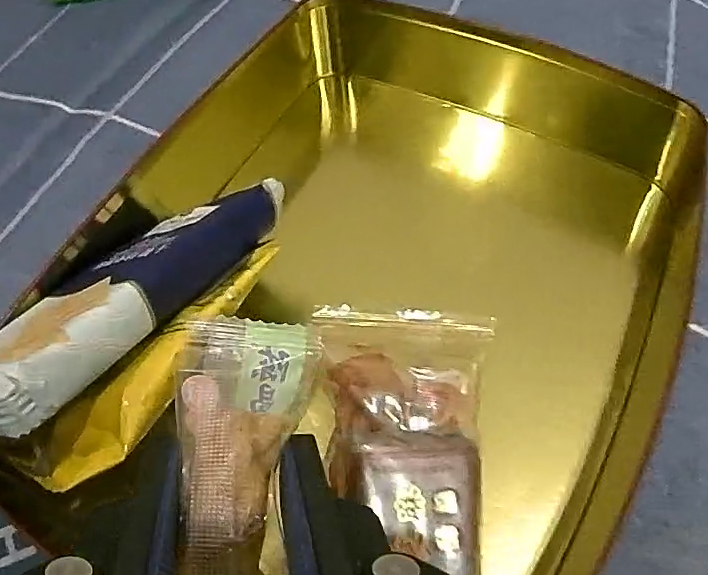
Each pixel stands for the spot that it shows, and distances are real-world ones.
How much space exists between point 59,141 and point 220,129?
10.4 centimetres

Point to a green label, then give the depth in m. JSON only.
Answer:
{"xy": [233, 465], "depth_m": 0.109}

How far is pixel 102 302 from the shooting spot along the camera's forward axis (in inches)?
5.50

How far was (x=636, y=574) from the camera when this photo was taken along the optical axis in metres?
0.162

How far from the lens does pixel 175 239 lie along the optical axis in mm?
169

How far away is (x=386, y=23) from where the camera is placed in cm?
24.6

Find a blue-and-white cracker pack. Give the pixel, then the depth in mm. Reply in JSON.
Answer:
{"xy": [90, 331], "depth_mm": 133}

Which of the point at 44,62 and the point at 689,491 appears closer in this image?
the point at 689,491

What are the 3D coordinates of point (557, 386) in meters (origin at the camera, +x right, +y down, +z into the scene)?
(0.069, 0.032, 0.196)

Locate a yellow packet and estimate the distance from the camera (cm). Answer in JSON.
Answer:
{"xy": [119, 415], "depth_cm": 13.9}

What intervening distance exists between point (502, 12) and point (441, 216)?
0.510 feet

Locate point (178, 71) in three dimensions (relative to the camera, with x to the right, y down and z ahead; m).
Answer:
(-0.087, -0.112, 0.294)

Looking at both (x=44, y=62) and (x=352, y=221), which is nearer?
(x=352, y=221)

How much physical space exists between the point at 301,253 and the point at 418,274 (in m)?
0.044

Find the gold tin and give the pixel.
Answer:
(672, 237)

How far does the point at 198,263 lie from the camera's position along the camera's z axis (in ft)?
0.535

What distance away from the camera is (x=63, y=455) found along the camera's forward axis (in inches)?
5.20

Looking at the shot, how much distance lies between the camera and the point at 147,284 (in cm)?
14.9

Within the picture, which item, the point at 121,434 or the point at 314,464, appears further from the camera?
the point at 121,434

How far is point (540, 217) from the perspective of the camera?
0.766 feet
